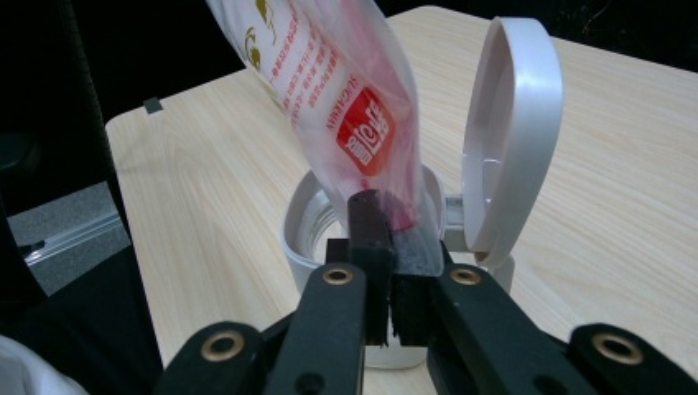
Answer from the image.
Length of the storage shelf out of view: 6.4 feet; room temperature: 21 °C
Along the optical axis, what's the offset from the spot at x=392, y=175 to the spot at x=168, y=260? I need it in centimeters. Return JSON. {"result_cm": 20}
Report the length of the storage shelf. The storage shelf is 6.4 feet long.
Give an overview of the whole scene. A black gripper holds a translucent plastic bag with red printing above an open white container. The container stands on a pale table with its lid flipped up to the right. The surroundings beyond the table are mostly dark.
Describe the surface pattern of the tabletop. The tabletop has a light wood-grain pattern.
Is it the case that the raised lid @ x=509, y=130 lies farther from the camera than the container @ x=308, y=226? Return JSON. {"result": false}
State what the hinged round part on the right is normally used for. Closing and covering the container.
